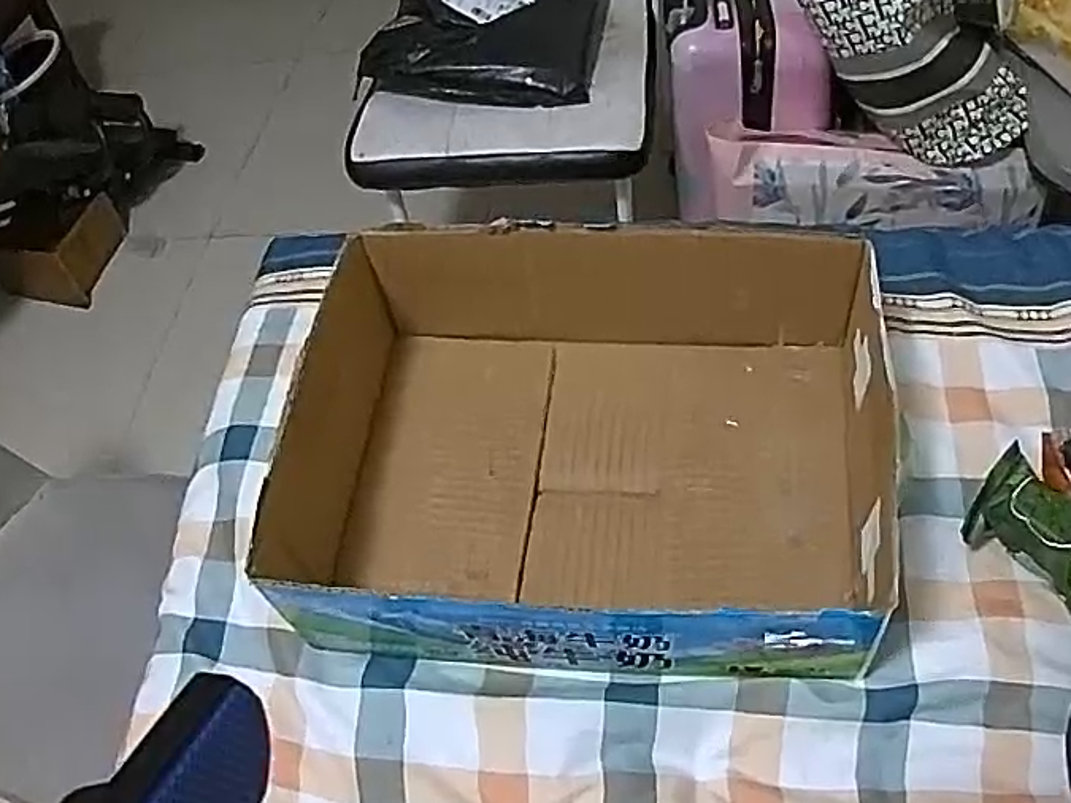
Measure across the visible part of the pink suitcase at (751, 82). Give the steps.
True span ≈ 23.0 cm
Edge pixels: (671, 89), (829, 77)
Span in the image = √((829 - 671)² + (89 - 77)²) = 158 px
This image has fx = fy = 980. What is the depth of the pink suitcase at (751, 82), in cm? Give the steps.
Depth = focal length · true span / span in the image = 980 · 23.0 / 158 = 142.7 cm
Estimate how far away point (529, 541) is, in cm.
60.9
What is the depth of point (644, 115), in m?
1.32
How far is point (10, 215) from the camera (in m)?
1.73
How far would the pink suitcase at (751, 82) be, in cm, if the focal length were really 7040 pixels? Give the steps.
Depth = focal length · true span / span in the image = 7040 · 23.0 / 158 = 1024.8 cm
